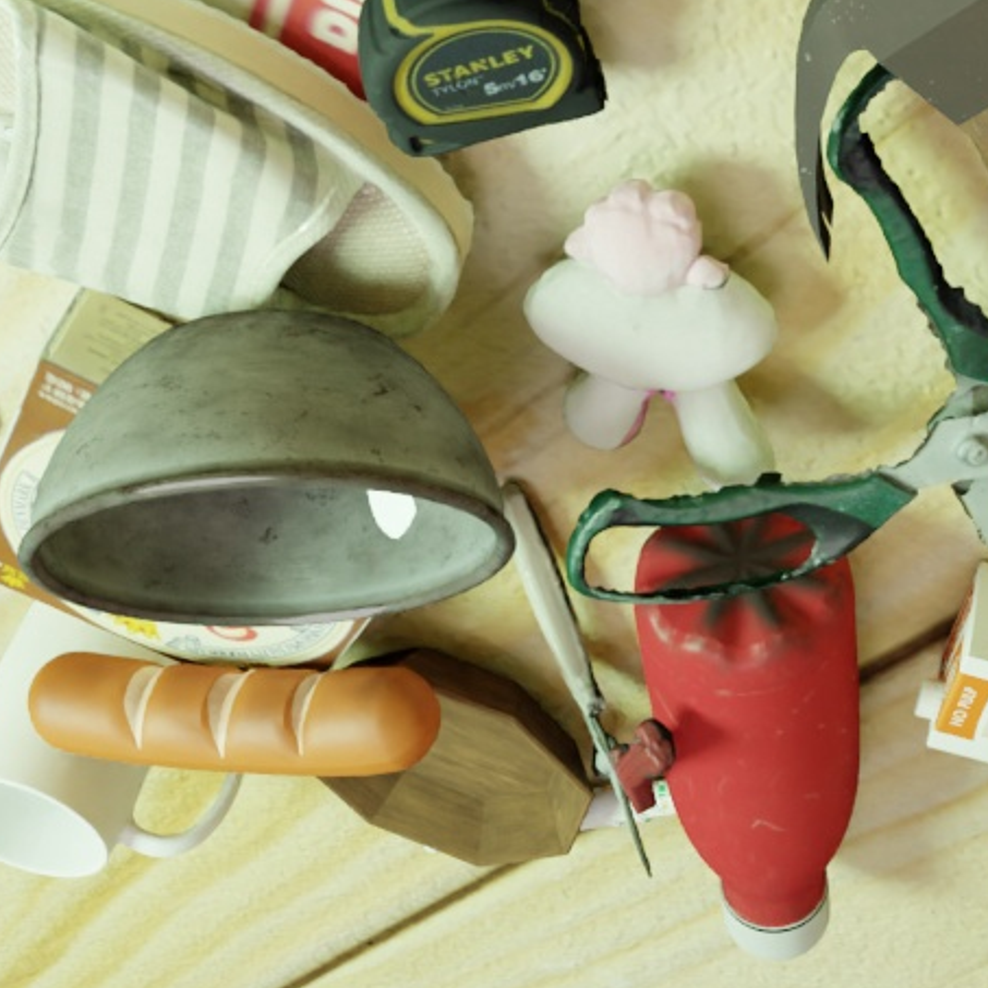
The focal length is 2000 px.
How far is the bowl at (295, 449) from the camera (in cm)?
60.8
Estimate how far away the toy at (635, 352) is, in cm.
60.6
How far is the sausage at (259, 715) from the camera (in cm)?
74.1
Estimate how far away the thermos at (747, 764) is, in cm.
73.1
